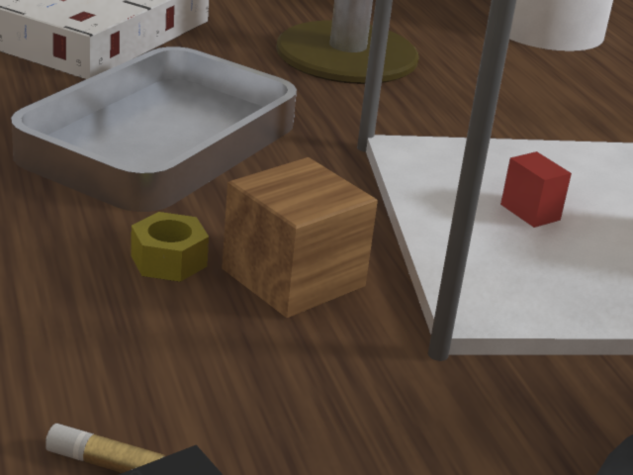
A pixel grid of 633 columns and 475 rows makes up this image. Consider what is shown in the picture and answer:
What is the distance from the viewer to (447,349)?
50.6 centimetres

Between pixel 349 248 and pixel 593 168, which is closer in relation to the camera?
pixel 349 248

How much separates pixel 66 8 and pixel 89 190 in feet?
0.64

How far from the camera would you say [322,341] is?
1.677 ft

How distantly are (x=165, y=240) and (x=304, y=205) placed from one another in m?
0.08

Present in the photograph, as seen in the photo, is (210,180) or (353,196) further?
(210,180)

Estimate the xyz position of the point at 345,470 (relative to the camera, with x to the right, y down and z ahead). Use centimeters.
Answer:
(1.1, 8.8, 44.1)

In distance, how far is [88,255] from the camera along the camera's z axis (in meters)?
0.55

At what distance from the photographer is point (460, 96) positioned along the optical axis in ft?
2.49

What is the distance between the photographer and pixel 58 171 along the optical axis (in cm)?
60.5

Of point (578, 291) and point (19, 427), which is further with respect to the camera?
point (578, 291)

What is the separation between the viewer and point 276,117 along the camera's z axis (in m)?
0.67

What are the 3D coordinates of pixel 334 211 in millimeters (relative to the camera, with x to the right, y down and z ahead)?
(8, -12, 513)

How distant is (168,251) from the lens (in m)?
0.53

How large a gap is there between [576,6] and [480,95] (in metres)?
0.42

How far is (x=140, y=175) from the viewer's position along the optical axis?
58.1 centimetres

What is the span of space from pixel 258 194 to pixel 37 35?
27.7cm
